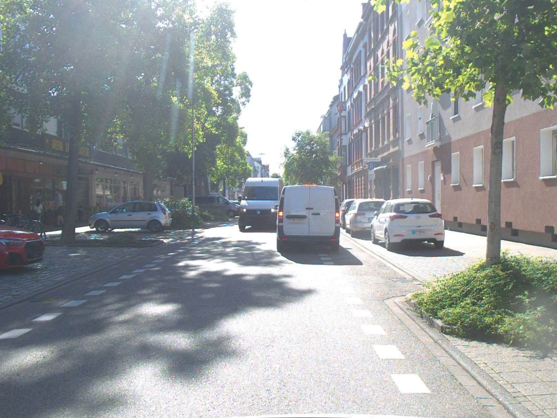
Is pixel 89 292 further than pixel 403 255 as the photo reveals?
No

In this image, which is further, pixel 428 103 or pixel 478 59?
pixel 428 103

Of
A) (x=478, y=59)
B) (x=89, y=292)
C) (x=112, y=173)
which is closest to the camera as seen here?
(x=478, y=59)

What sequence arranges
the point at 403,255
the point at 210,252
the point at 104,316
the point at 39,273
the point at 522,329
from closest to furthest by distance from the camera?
the point at 522,329, the point at 104,316, the point at 39,273, the point at 403,255, the point at 210,252

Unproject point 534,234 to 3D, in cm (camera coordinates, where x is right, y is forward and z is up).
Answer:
(773, 1668, -74)

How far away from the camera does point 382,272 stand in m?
12.1

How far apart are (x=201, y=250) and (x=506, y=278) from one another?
39.0 feet

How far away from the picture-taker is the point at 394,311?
799 centimetres

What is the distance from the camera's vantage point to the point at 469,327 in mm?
6437

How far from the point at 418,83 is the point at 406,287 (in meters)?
3.89

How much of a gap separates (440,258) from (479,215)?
7.54m

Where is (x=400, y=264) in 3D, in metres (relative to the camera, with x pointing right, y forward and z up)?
(2.90, 13.30, -1.27)

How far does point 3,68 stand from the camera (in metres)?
19.0

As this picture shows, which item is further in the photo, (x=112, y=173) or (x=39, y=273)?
(x=112, y=173)

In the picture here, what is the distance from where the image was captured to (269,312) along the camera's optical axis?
7789 millimetres

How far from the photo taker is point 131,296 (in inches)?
370

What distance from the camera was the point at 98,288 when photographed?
10.5 m

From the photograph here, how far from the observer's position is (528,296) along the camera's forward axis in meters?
6.43

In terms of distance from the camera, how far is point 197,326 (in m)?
6.96

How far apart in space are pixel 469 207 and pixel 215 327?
1722cm

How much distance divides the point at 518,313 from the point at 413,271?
6.01 meters

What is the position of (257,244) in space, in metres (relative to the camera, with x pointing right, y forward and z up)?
(-0.71, 18.97, -1.14)

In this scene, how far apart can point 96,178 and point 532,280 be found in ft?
128
